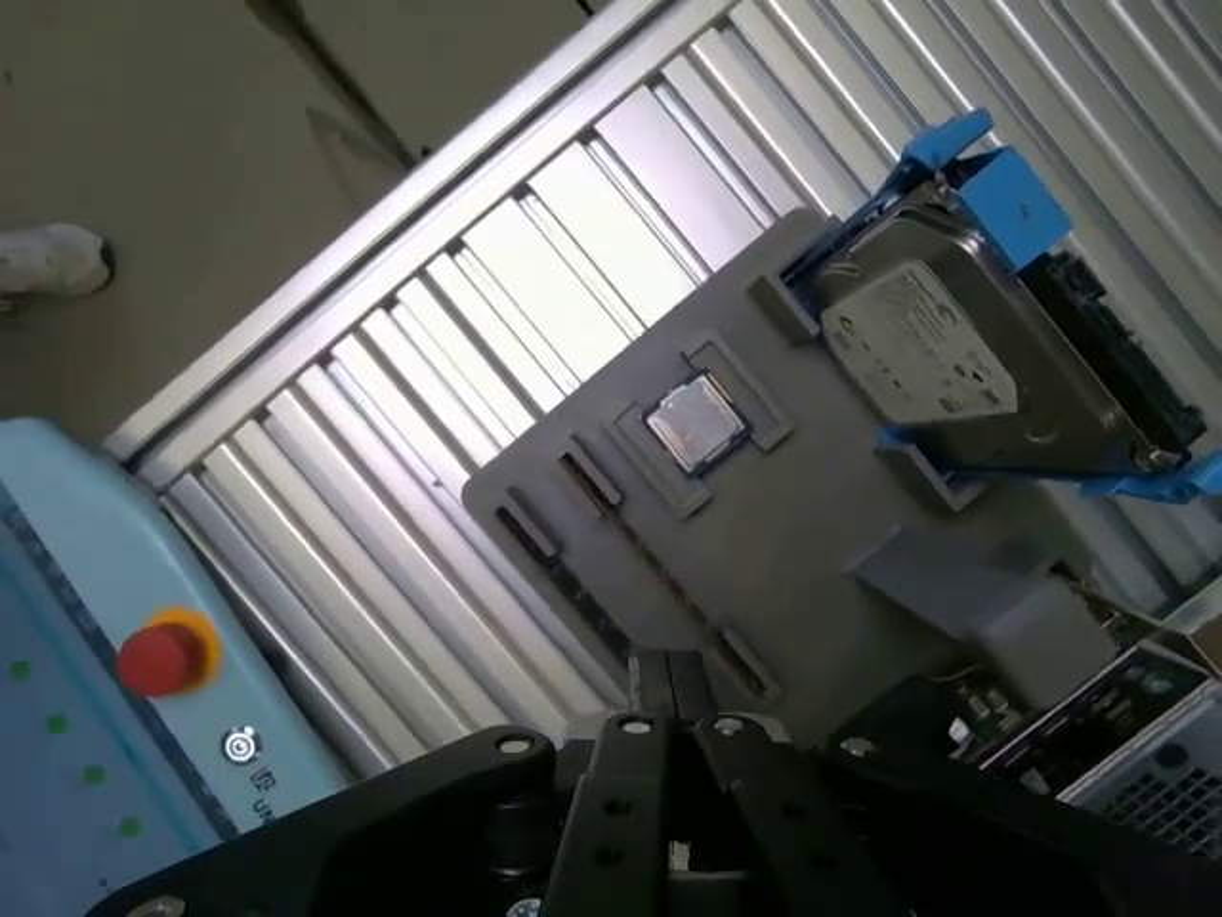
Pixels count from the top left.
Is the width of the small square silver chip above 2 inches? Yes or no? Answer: no
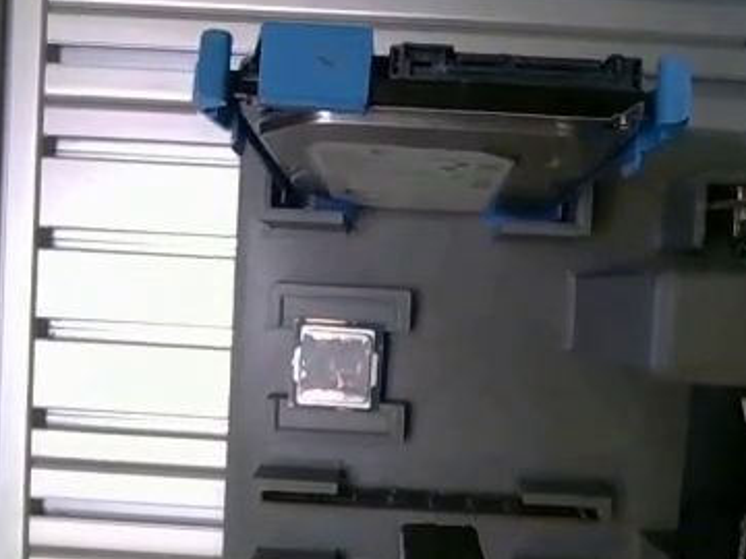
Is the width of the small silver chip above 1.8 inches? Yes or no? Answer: no
